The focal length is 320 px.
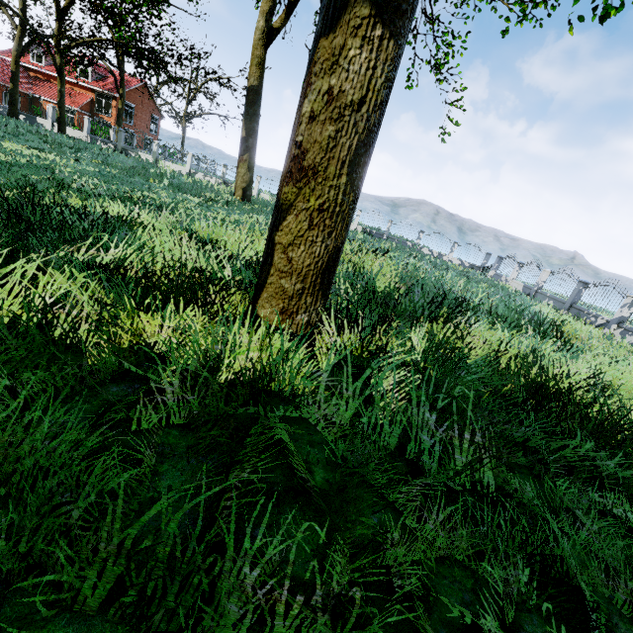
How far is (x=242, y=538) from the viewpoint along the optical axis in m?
1.76

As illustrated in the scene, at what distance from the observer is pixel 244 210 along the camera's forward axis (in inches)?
672

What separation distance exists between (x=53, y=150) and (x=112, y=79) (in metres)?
34.9

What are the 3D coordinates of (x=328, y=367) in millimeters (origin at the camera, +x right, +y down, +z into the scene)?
(118, 487, 3025)

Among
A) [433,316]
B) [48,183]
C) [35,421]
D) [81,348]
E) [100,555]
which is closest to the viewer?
[100,555]

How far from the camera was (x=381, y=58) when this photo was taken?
111 inches

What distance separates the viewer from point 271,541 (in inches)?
70.5

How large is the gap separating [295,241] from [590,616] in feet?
11.9

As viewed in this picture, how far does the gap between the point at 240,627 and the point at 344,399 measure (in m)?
1.77

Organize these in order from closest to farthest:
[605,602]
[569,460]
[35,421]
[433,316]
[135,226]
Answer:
[35,421]
[605,602]
[569,460]
[135,226]
[433,316]

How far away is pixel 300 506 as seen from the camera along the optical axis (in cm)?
204

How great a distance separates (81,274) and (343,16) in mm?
3701

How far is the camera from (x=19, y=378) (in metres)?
2.30

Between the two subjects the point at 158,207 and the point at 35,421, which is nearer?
the point at 35,421

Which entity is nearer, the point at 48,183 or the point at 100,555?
the point at 100,555

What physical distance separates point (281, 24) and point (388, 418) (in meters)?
23.1

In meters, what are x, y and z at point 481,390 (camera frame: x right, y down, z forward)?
(2.47, 1.10, 4.74)

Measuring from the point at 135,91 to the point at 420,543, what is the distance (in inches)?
2238

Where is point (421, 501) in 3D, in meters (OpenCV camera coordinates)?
(0.78, 1.38, 2.36)

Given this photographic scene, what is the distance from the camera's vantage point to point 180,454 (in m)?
2.13

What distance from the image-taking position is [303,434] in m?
2.67

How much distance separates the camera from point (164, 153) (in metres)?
40.8
